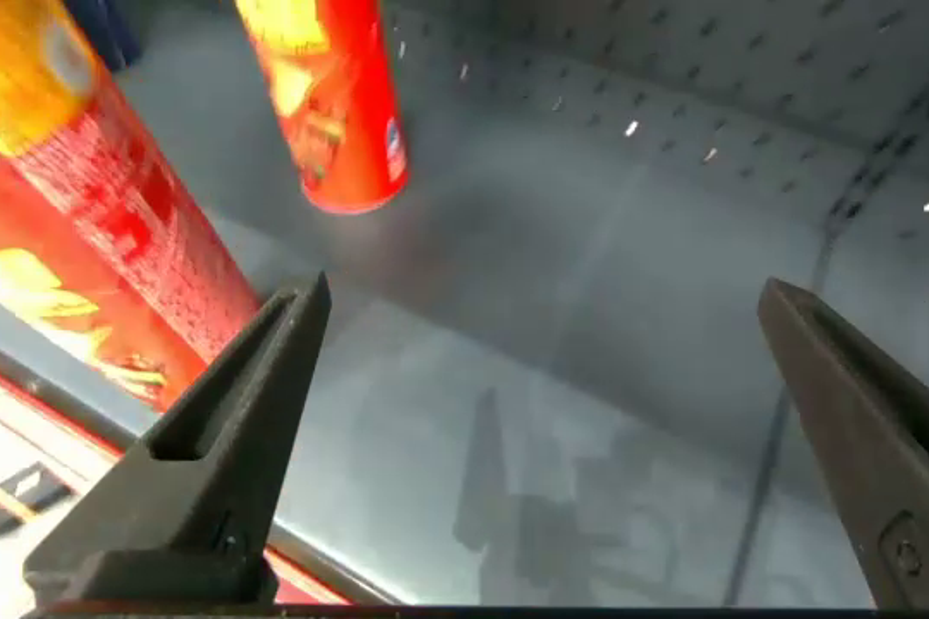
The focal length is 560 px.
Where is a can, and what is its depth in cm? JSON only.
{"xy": [317, 36], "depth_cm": 26.4}
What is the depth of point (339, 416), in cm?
28.2
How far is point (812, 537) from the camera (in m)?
0.25
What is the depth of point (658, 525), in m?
0.25
